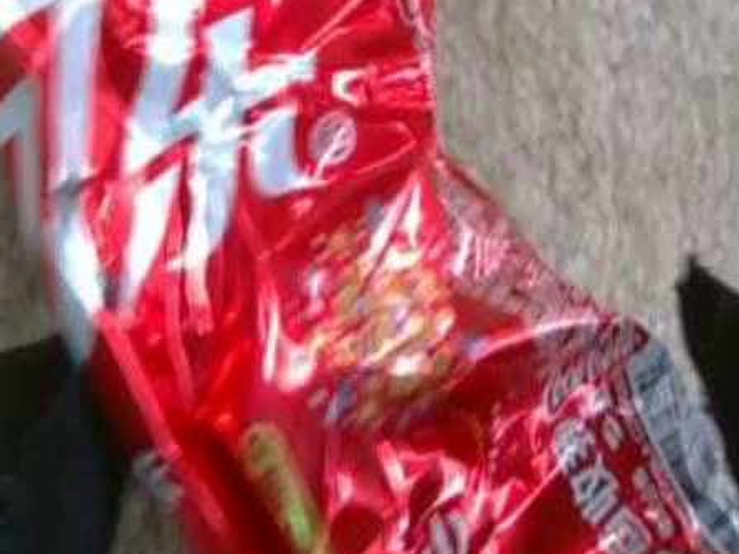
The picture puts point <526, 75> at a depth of 16.9 cm.
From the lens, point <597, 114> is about 17.6 cm away.
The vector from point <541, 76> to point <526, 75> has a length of 0.4 cm.
